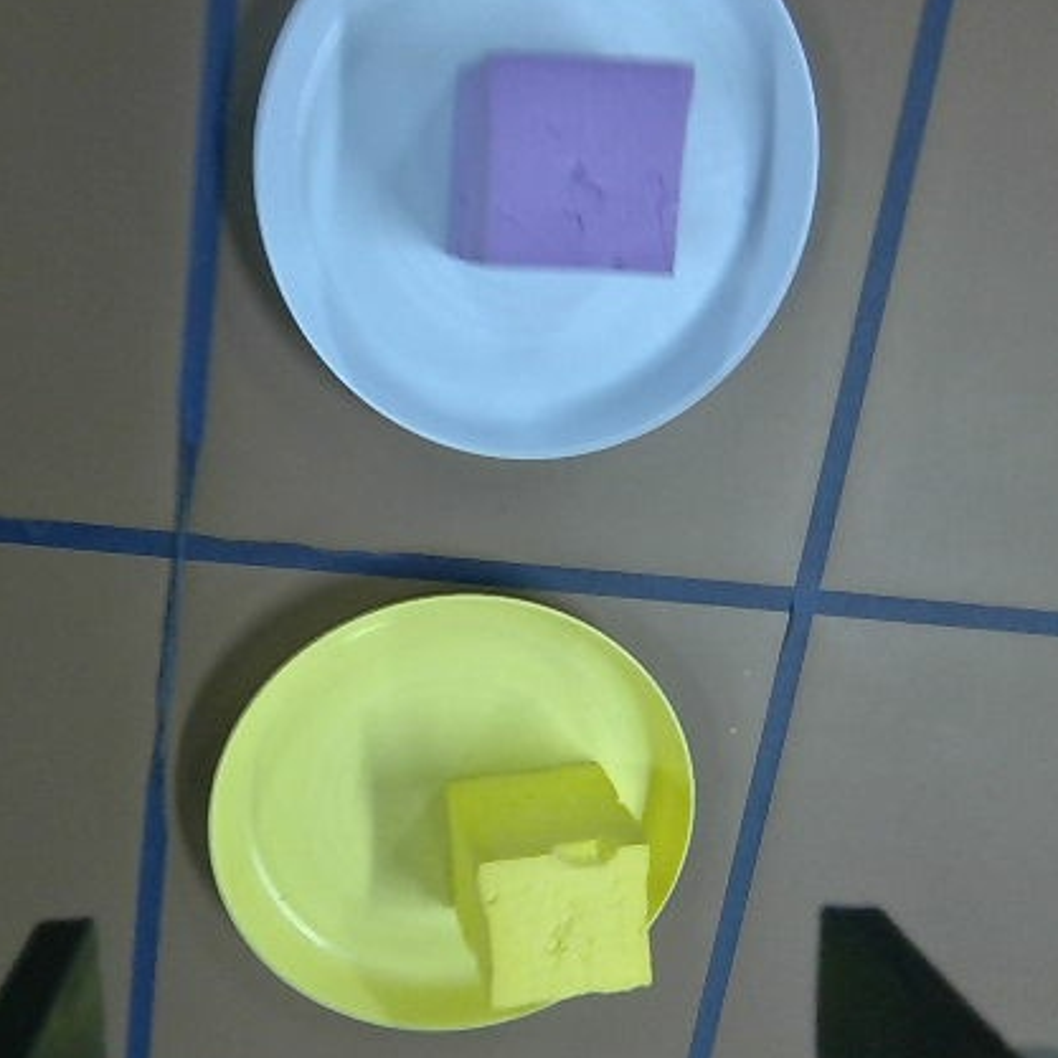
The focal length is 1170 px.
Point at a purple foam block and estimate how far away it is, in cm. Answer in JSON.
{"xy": [572, 161], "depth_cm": 33.4}
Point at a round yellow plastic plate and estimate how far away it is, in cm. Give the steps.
Location: (336, 820)
Edge pixels: (251, 945), (639, 668)
Size in pixels = sqrt((639 - 251)^2 + (945 - 668)^2) = 477 px
Actual size ≈ 18.6 cm
Depth = focal length * actual size / size in pixels = 1170 * 18.6 / 477 = 45.6 cm
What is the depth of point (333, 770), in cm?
45.4
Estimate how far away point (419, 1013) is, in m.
0.478
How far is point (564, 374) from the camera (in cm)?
41.7
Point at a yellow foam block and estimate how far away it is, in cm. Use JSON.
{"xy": [556, 884], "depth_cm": 39.9}
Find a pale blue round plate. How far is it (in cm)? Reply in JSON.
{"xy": [359, 211], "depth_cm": 39.5}
